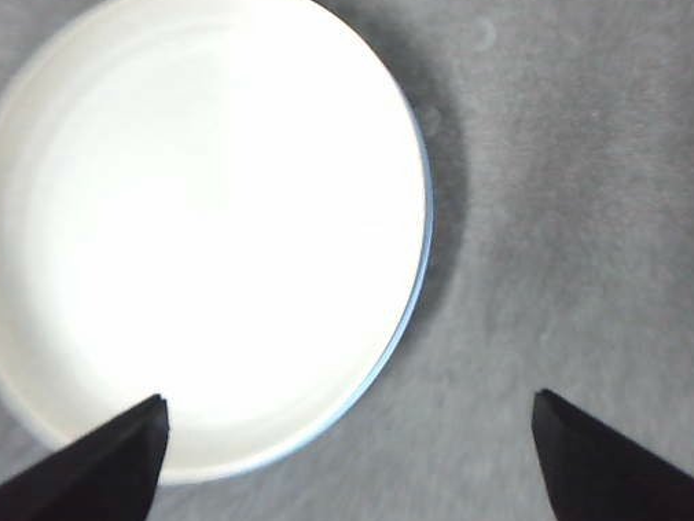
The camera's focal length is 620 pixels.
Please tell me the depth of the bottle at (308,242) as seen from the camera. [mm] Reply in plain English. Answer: I'd need a view that shows the bottle, and this one doesn't.
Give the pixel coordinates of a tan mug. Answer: I'd need a view that shows the tan mug, and this one doesn't.
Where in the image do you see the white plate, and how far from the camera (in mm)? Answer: (195,217), 282 mm
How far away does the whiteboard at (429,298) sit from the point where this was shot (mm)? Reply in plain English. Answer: I can't tell, because I don't see any whiteboard.
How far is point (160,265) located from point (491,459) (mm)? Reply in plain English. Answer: Best guess: 165 mm.
